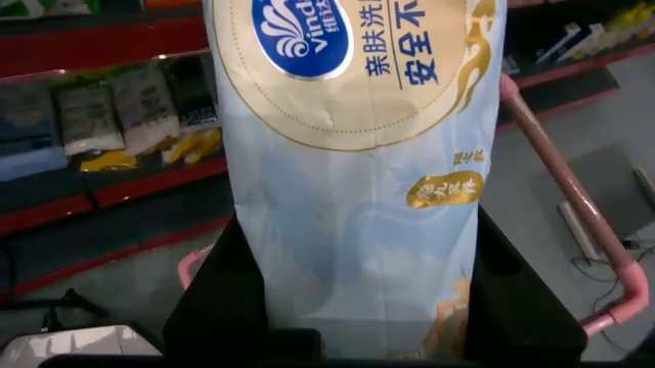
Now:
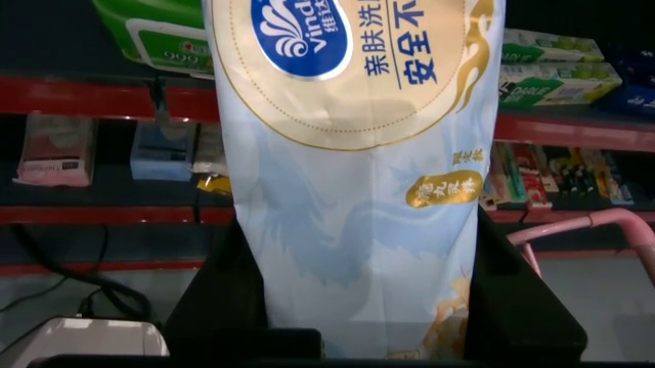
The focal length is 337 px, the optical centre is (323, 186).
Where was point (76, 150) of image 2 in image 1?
out of view
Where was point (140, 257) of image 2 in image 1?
[61, 264]
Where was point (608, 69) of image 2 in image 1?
out of view
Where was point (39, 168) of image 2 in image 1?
out of view
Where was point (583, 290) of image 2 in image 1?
[499, 163]
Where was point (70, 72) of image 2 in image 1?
out of view
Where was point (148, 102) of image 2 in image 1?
out of view
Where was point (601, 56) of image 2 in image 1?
out of view
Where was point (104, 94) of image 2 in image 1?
out of view
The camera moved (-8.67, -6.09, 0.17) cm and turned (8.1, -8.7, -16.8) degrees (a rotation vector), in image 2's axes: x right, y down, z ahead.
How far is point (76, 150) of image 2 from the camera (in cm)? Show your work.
Match in image 1: out of view, so can't triangulate
Estimated depth ≈ 68.9 cm
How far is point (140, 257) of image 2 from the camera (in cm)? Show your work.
Match in image 1: (61, 264)
Lens distortion: small
With the camera's turn undone = (61, 264) rotated by (-8.1, 8.7, 16.8) degrees = (113, 237)
Disparity in x = 113 - 140 = -27 px
Pixels from centre = 113 - 323 = -210 px
Depth = (focal length · move right - pixels from centre · move ahead) / disparity = (337 · (-8.67) - (-210) · 0.17) / (-27) = (-2921.79 - (-35.7)) / (-27) = -2886.09 / (-27) = 106.9 cm
